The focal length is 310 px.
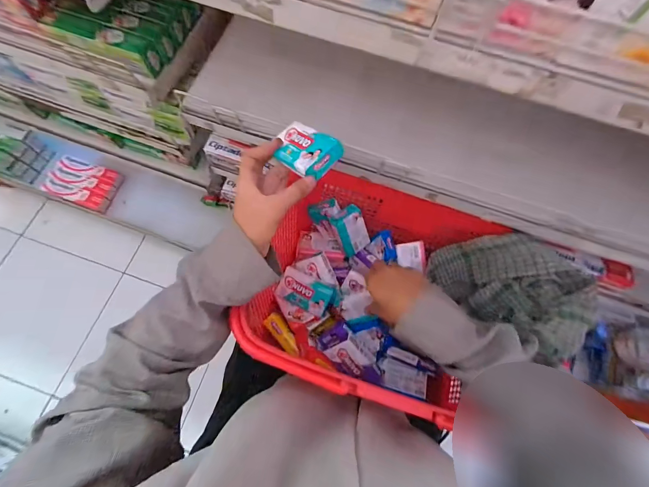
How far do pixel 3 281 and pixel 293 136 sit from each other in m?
1.30

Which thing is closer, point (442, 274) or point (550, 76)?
point (550, 76)

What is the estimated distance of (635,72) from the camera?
0.22 m

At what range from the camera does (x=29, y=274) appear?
3.615 feet

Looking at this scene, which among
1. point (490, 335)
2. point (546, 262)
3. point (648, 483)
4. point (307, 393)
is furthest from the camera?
point (546, 262)

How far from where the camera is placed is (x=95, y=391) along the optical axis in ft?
0.92

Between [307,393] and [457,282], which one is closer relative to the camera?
[307,393]

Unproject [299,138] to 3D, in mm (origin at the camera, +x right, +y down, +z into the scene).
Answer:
(-26, -114, 330)

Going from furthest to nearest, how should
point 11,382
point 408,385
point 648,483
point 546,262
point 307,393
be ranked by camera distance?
point 11,382 → point 408,385 → point 546,262 → point 307,393 → point 648,483

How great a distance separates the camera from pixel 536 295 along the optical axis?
42.5 centimetres

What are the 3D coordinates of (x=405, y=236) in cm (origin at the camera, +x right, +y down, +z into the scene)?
(14.4, -1.4, 54.9)

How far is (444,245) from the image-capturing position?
0.52 metres

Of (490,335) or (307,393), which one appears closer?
(490,335)

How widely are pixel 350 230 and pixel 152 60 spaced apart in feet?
1.24

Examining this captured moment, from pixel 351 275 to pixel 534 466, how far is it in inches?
11.68

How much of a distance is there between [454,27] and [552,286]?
0.37m

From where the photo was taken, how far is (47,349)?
1.18 meters

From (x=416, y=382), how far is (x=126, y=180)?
1.03m

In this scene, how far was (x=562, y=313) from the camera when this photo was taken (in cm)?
38.4

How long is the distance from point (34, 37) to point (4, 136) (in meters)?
0.77

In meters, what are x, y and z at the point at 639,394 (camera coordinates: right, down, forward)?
(0.620, 0.296, 0.623)

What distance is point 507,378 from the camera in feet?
1.00

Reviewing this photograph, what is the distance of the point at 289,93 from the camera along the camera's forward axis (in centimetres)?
59.7
